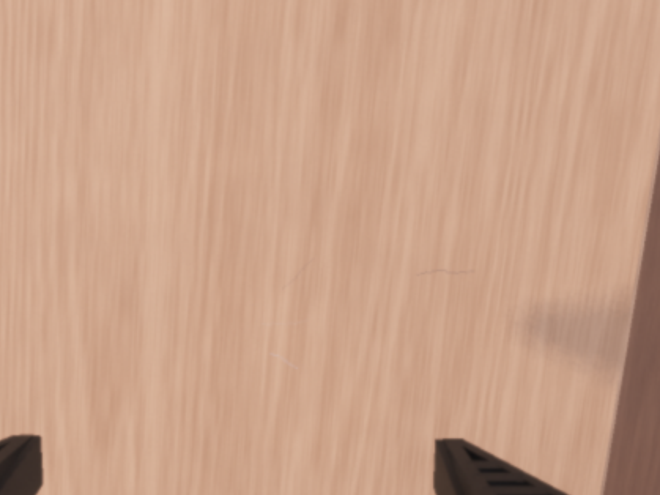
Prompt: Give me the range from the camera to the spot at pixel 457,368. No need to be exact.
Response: 25 centimetres

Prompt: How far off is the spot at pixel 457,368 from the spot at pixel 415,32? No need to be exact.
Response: 10 centimetres

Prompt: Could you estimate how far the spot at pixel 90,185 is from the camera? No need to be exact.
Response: 24 centimetres

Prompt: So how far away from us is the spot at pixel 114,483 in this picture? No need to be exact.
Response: 26 centimetres

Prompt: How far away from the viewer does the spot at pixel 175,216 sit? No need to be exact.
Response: 24 centimetres

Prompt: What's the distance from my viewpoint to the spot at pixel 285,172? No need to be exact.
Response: 24 centimetres

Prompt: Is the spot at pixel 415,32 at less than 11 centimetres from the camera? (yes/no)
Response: no

